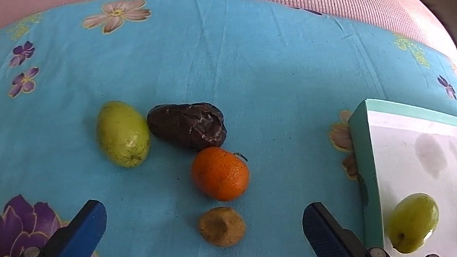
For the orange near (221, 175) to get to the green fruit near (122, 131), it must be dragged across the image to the left.
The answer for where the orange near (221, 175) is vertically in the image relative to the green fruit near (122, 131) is down.
